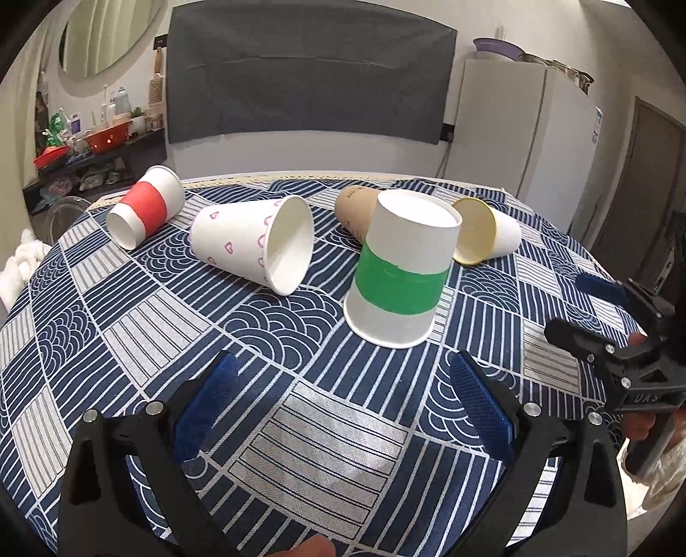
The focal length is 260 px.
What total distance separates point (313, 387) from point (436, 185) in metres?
0.44

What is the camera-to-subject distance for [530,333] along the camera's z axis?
19.7 cm

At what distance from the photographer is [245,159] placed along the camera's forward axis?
91.1cm

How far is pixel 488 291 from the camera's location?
0.24 meters

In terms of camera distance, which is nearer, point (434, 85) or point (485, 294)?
point (485, 294)

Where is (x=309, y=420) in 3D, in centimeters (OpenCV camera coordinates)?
(-1.8, 7.8, 13.0)

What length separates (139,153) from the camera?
59.4cm

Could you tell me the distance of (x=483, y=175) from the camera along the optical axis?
0.90m

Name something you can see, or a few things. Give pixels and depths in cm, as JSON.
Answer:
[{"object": "brown cup", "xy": [353, 210], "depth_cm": 24.8}, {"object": "red-banded cup", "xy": [143, 207], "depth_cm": 21.6}, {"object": "heart-printed cup", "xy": [253, 244], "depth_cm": 16.4}, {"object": "green-banded cup", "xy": [403, 274], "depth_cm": 14.7}, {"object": "yellow-rimmed cup", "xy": [486, 233], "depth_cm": 23.9}]

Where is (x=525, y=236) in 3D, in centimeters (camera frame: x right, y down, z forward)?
(31.9, -7.4, 37.4)

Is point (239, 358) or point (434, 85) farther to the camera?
point (434, 85)

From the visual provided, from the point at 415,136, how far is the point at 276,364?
1.14 metres

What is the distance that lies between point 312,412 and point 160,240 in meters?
0.25

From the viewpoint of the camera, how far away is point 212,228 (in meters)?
0.18

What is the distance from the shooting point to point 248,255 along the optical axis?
16.8cm

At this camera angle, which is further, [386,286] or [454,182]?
[454,182]

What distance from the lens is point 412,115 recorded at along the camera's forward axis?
93.2 cm

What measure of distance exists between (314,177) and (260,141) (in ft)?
2.04
